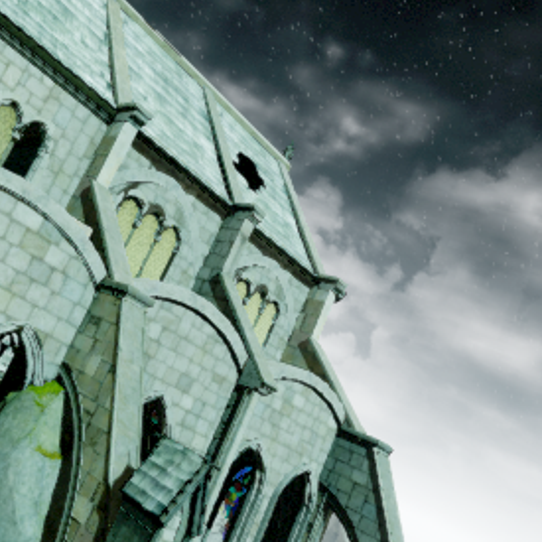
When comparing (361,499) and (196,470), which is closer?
(196,470)

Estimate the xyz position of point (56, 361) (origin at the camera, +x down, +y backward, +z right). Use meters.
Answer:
(2.07, -13.82, -4.92)

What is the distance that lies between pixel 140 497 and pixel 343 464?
1262 centimetres

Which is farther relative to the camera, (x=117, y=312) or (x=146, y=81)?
(x=146, y=81)

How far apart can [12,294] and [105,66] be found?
31.1 ft

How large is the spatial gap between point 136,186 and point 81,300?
19.7 feet

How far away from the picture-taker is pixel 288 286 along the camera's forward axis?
2535 centimetres

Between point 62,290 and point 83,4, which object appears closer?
point 62,290

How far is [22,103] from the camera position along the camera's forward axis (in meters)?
15.6

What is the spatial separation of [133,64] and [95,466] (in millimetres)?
14390

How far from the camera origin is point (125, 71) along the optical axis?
19467mm

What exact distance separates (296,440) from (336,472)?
6.74ft

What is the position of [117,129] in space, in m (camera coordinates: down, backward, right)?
(-4.09, -17.39, -4.44)

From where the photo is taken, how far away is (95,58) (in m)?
18.7

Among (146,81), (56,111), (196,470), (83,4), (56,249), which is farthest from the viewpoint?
(146,81)

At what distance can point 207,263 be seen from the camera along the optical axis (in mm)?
21573

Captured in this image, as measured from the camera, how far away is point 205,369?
58.1 ft

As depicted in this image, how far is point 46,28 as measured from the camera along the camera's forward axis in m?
16.7

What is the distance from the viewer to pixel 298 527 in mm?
22156

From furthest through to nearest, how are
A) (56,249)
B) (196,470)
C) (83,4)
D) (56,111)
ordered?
(83,4) > (56,111) > (56,249) > (196,470)

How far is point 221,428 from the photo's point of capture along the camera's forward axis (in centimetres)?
1828

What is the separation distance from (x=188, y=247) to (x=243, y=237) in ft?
6.26

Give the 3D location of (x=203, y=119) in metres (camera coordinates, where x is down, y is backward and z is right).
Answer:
(-6.04, -24.63, -2.76)
